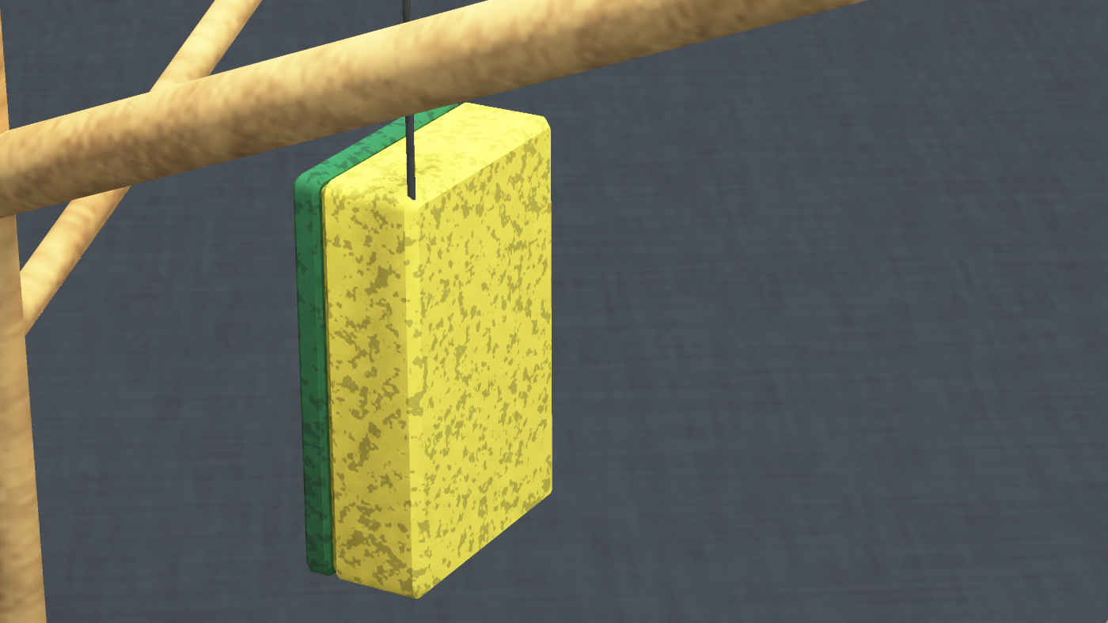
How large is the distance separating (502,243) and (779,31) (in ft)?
1.859

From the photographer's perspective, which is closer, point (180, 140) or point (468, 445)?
point (180, 140)

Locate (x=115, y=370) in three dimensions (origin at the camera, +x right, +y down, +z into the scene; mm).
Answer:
(-125, 17, 955)

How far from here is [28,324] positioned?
1.757ft

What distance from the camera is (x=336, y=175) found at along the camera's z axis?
0.660 m

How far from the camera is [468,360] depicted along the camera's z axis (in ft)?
2.217

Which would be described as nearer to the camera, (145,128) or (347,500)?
(145,128)

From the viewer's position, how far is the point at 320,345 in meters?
0.668

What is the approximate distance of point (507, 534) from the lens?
2.818 feet

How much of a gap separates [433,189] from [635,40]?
0.206 m

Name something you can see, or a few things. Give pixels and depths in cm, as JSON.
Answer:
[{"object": "sponge", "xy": [424, 344], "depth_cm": 65.8}]

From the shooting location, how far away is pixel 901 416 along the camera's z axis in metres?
0.923

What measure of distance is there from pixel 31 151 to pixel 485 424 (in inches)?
7.77

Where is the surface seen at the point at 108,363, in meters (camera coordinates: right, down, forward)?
(-0.128, 0.015, 0.960)

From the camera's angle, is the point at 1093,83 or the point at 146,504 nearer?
the point at 146,504

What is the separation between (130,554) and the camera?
2.788 feet

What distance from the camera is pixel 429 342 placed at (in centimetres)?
66.0

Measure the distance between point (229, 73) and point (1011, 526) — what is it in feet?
1.367
